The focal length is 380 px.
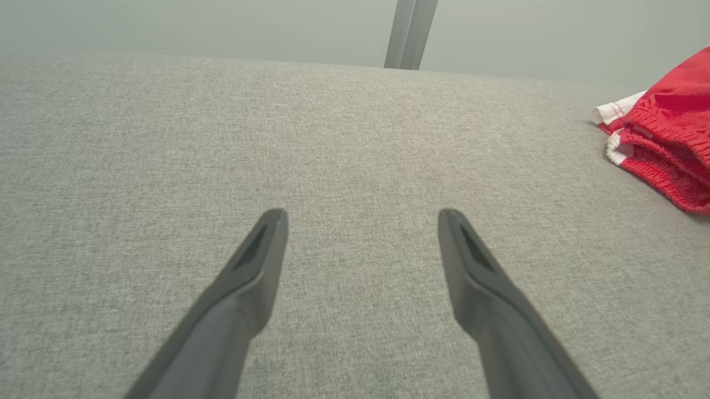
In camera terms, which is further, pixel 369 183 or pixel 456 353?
pixel 369 183

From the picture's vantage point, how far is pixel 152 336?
0.459ft

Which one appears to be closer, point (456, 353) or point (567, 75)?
point (456, 353)

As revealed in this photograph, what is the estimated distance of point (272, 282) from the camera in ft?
0.28

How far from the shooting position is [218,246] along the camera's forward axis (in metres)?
0.17

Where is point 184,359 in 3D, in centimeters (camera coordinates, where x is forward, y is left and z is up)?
(6.3, 2.9, -2.7)

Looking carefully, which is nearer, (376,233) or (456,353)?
(456,353)

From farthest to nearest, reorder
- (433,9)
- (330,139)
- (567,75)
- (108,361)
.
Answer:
(567,75) > (433,9) > (330,139) > (108,361)

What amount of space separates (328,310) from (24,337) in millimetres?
114

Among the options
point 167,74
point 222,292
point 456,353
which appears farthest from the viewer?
point 167,74

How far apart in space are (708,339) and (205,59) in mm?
411

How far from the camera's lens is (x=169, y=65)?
0.32 metres

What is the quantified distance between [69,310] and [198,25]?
570 mm

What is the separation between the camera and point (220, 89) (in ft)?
0.95

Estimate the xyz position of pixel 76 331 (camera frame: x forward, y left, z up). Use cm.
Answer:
(13.6, 10.4, -4.9)

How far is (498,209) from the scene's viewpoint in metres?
0.23

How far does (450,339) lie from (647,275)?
0.13 meters

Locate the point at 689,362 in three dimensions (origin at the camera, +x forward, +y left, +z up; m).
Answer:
(0.172, -0.158, -0.077)

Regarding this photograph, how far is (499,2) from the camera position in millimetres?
687

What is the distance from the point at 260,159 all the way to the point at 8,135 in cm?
14.9

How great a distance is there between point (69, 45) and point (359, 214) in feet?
2.05

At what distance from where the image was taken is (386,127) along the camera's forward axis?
0.28m

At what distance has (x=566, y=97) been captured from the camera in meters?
0.41
